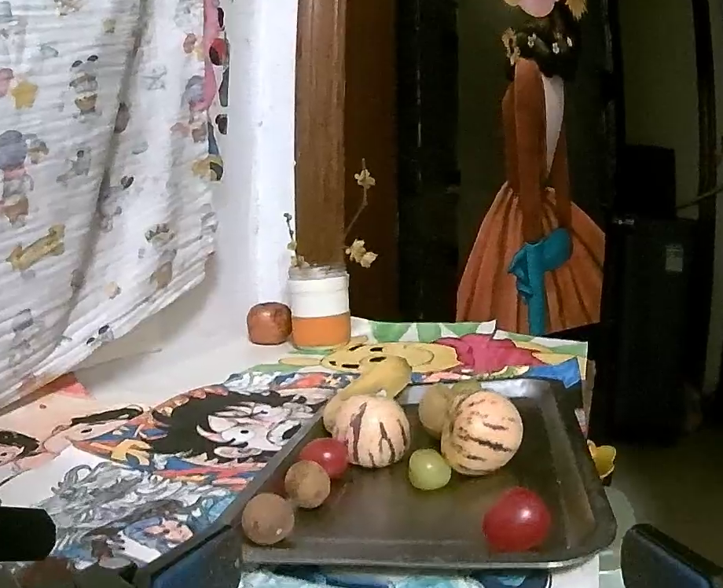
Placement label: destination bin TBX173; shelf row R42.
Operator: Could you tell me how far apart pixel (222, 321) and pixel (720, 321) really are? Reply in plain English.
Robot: My estimate is 226.3 cm.
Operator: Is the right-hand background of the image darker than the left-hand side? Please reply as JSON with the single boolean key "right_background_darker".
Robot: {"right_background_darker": true}
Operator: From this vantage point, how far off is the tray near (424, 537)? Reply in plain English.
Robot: The camera is 28.6 cm from the tray near (424, 537).
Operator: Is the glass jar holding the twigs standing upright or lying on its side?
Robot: Standing upright
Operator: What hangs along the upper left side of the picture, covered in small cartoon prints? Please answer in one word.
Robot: Curtain
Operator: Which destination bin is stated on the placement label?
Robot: Bin TBX173
